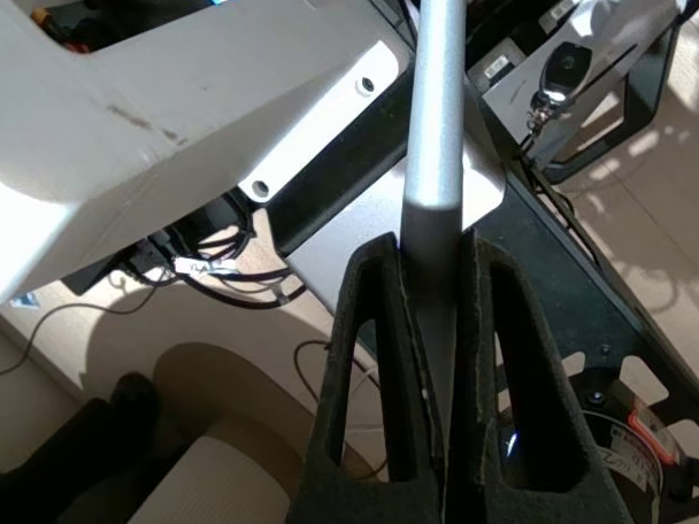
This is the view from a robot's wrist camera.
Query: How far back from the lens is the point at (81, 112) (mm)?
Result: 225
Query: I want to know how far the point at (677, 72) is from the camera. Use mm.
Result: 920
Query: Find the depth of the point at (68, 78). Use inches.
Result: 9.0
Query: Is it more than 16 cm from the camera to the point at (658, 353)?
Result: Yes
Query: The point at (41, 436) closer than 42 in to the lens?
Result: No
